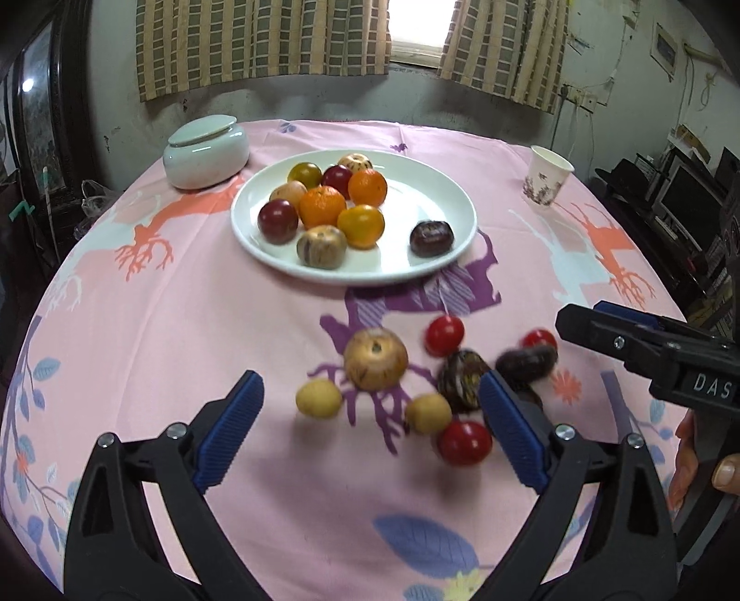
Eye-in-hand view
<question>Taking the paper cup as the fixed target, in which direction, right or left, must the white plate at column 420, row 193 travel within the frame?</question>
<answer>right</answer>
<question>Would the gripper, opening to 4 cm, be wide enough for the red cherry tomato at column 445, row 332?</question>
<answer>yes</answer>
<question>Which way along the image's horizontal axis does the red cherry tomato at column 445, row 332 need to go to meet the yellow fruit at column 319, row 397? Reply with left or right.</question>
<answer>left</answer>
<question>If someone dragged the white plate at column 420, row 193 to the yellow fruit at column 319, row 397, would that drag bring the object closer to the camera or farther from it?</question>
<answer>closer</answer>
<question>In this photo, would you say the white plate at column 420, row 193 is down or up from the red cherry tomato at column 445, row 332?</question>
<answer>up</answer>
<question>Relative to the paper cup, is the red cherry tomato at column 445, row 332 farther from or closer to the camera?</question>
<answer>closer</answer>
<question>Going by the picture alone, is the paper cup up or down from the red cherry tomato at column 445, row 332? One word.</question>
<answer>up</answer>
